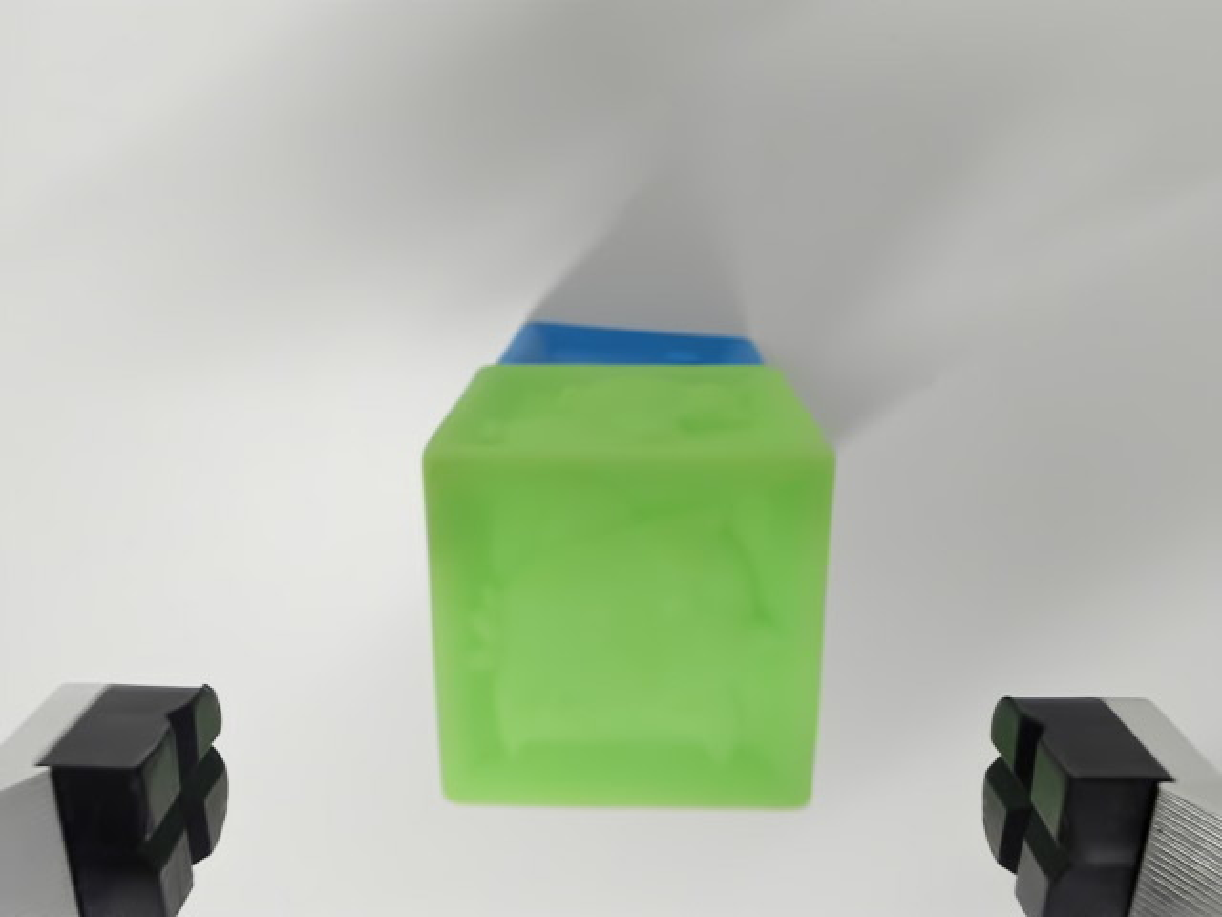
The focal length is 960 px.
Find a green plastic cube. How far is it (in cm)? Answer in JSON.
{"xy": [631, 516], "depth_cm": 12.8}
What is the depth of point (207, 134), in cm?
21.3
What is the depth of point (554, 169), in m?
0.21
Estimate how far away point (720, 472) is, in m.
0.13
